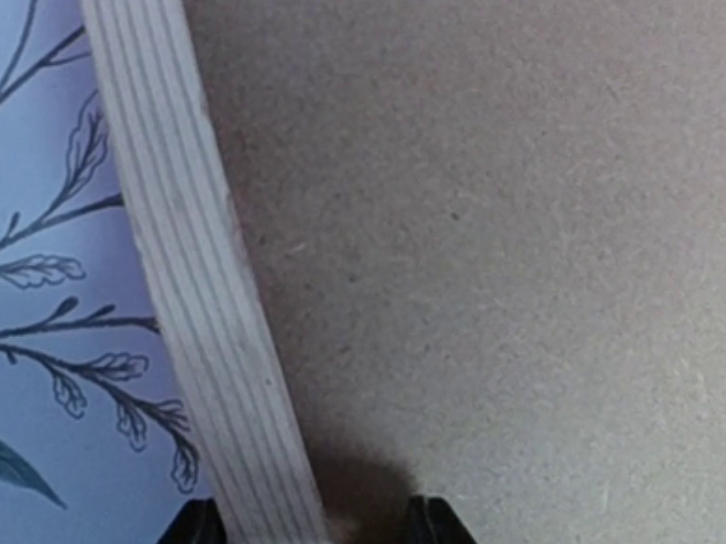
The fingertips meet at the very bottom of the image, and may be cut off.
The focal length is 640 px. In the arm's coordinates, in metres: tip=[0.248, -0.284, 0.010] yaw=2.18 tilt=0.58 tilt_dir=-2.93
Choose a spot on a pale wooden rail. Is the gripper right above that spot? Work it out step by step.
Pale wooden rail: pixel (171, 195)
Where the gripper would land: (316, 526)
Offset right in the image ≈ -0.022 m
Offset up in the image ≈ 0.052 m
Image right, in the arm's axes = (cos(yaw), sin(yaw)) = (cos(2.18), sin(2.18)) = (-0.572, 0.820)
Image up, in the arm's axes = (-sin(yaw), cos(yaw)) = (-0.820, -0.572)
Move = offset right * image right + offset up * image up = -0.022 * (-0.572, 0.820) + 0.052 * (-0.820, -0.572) = (-0.030, -0.048) m
Goal = tip + move = (0.248, -0.284) + (-0.030, -0.048) = (0.218, -0.332) m
Distance to move = sqrt((-0.030)^2 + (-0.048)^2) = 0.057 m
Lined up (within 0.02 m)? 0.057 >= 0.02, so no
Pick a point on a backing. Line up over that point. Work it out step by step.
Backing: pixel (564, 176)
Where the gripper would land: (316, 526)
Offset right in the image ≈ 0.042 m
Offset up in the image ≈ 0.056 m
Image right, in the arm's axes = (cos(yaw), sin(yaw)) = (cos(2.18), sin(2.18)) = (-0.572, 0.820)
Image up, in the arm's axes = (-sin(yaw), cos(yaw)) = (-0.820, -0.572)
Move = offset right * image right + offset up * image up = 0.042 * (-0.572, 0.820) + 0.056 * (-0.820, -0.572) = (-0.070, 0.002) m
Goal = tip + move = (0.248, -0.284) + (-0.070, 0.002) = (0.178, -0.282) m
Distance to move = sqrt((-0.070)^2 + 0.002^2) = 0.070 m
Lined up already (within 0.02 m)? 0.070 >= 0.02, so no
